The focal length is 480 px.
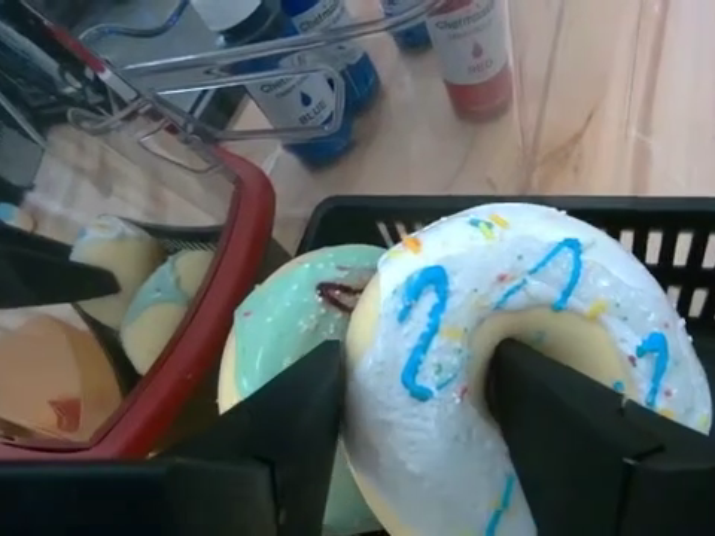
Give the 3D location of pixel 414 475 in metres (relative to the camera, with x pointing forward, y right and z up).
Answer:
(0.089, 0.011, -0.039)

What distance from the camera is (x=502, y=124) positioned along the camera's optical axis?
0.226 meters

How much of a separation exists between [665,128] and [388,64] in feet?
0.514

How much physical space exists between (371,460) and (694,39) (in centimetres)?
23.1

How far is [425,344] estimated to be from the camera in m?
0.089

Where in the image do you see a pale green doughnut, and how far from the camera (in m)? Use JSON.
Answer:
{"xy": [285, 322], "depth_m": 0.125}

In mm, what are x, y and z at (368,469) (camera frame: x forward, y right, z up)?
(93, 2, -39)

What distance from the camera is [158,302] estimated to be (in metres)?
0.145

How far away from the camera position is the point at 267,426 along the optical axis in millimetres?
66

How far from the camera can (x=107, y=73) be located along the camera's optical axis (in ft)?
0.435

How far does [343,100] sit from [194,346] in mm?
162

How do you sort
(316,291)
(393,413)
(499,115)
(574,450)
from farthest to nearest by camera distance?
(499,115) → (316,291) → (393,413) → (574,450)

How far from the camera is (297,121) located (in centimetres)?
23.5

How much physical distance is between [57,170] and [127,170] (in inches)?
0.74

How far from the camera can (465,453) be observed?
8.9cm

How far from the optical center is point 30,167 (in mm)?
114

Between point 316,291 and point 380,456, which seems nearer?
point 380,456

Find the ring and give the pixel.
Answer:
(411, 389)

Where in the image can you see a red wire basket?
(242,268)

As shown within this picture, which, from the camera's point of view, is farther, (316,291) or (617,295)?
(316,291)
